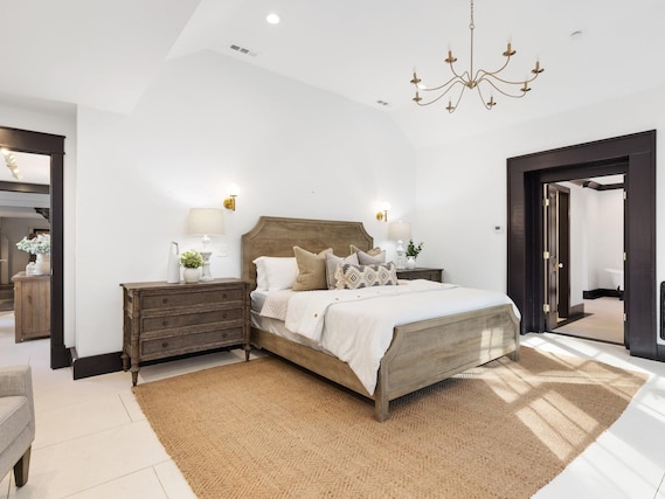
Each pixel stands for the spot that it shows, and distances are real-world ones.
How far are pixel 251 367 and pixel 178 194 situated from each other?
2.00 metres

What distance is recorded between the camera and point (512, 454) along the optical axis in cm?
212

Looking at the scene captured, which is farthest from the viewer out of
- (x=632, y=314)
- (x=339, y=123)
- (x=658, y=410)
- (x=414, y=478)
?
(x=339, y=123)

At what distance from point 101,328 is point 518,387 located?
3.89 meters

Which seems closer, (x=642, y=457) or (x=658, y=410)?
(x=642, y=457)

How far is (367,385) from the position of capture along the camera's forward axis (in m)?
2.55

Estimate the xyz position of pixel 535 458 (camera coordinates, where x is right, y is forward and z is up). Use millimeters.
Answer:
(1151, 2077, -1184)

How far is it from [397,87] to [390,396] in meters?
4.15

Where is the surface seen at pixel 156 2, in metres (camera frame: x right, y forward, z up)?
(-0.97, 2.04, 1.36)

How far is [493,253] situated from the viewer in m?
5.35

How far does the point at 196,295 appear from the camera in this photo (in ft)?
11.5

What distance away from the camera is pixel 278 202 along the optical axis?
4732 millimetres

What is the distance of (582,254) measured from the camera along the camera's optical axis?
708 cm

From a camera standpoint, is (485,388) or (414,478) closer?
(414,478)

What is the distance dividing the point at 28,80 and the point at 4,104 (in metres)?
0.86

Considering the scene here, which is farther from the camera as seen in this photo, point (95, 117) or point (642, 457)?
point (95, 117)

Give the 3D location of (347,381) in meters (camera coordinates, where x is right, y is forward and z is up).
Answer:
(0.12, 2.82, -1.01)

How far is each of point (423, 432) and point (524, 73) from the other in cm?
408

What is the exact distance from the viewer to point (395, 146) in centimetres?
609

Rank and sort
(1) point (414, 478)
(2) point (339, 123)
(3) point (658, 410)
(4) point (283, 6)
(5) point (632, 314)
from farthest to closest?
(2) point (339, 123) → (5) point (632, 314) → (4) point (283, 6) → (3) point (658, 410) → (1) point (414, 478)

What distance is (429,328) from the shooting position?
9.36 feet

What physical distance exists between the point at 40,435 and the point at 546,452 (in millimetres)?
3127

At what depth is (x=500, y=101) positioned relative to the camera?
4830 mm
